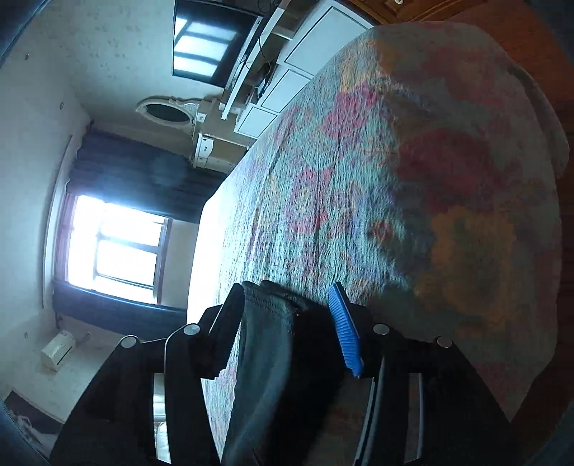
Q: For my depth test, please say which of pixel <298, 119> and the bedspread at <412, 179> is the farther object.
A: Pixel <298, 119>
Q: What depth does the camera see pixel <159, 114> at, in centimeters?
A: Approximately 213.5 centimeters
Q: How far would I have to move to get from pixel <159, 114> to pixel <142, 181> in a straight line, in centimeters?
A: Approximately 94.6 centimeters
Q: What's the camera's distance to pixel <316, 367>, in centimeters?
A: Approximately 11.0 centimeters
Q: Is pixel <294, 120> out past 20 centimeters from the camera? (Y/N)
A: Y
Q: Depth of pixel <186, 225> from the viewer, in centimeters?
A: Approximately 291.2 centimeters
